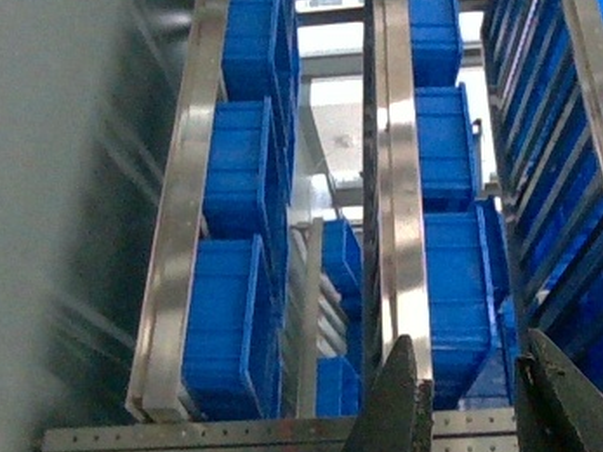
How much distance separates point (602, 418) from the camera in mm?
81

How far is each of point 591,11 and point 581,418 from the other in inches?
78.57

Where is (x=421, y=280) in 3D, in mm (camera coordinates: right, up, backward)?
(266, -120, -1533)

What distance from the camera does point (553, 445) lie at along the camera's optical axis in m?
0.084

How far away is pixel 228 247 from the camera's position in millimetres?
1738

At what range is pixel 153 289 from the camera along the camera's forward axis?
5.325ft

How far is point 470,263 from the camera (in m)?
1.630

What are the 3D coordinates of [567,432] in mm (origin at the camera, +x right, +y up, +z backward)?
(32, -25, -81)

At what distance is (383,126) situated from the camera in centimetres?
170.6

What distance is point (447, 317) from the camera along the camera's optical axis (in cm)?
156.7

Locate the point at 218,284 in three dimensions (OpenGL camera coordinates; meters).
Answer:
(-0.189, -0.134, -1.693)

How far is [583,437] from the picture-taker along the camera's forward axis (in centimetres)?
7.9

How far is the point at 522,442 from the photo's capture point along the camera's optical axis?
0.099 metres
